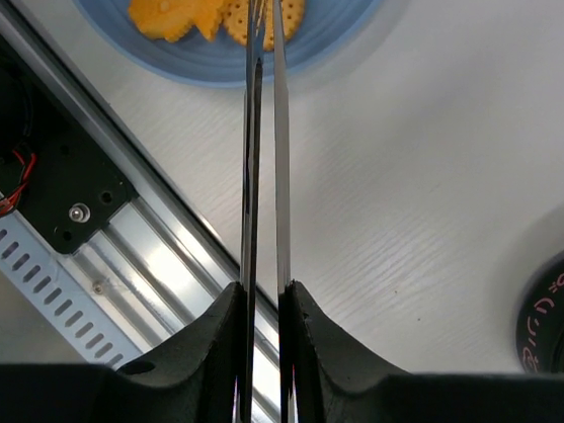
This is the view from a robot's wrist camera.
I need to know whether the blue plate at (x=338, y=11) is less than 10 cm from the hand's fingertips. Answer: Nope.
